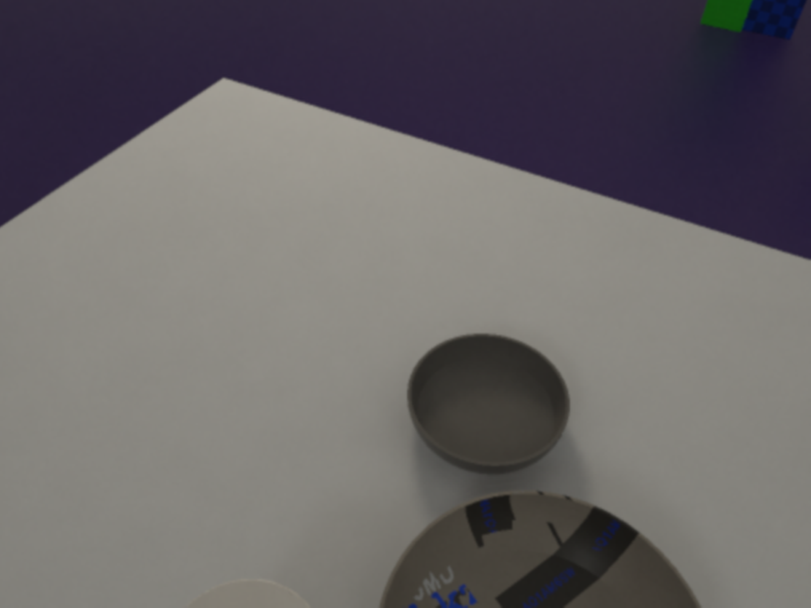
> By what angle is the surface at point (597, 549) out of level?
49°
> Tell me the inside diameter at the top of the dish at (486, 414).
0.057 m
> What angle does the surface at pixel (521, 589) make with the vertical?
90°
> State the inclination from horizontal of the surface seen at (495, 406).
0°
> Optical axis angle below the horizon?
46°
